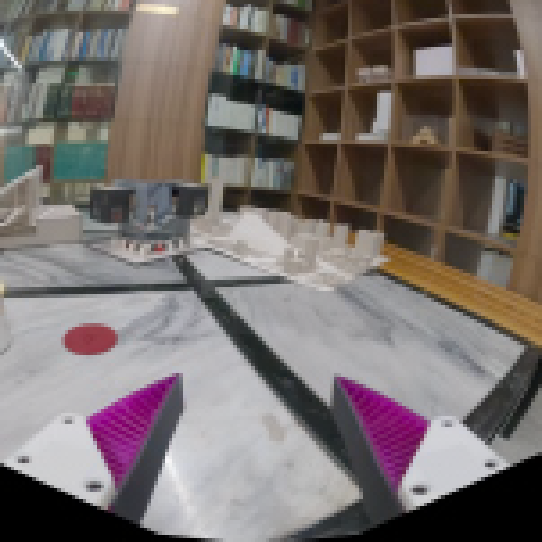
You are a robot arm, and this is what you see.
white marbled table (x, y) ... (253, 400)
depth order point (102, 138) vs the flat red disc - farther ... point (102, 138)
